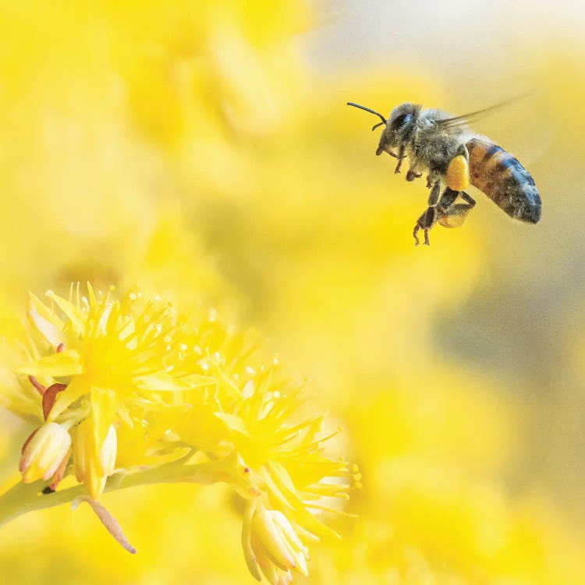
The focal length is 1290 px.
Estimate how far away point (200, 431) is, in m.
0.085
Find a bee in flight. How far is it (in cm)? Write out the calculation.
Location: (455, 164)
Opposite edges: (349, 102), (539, 218)
Span in pixels = sqrt((539 - 349)^2 + (218 - 102)^2) = 223 px
Physical span: about 1.7 cm
Distance from the camera = focal length * physical span / span in pixels = 1290 * 1.7 / 223 = 9.8 cm
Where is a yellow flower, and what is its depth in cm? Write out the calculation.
Location: (102, 370)
Opposite edges: (91, 496), (110, 293)
Span in pixels = sqrt((110 - 91)^2 + (496 - 293)^2) = 204 px
Physical span: about 1.3 cm
Distance from the camera = focal length * physical span / span in pixels = 1290 * 1.3 / 204 = 8.2 cm
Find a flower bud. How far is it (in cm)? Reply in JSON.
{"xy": [44, 452], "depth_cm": 7.5}
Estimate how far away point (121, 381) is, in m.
0.081
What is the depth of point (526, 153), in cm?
9.7
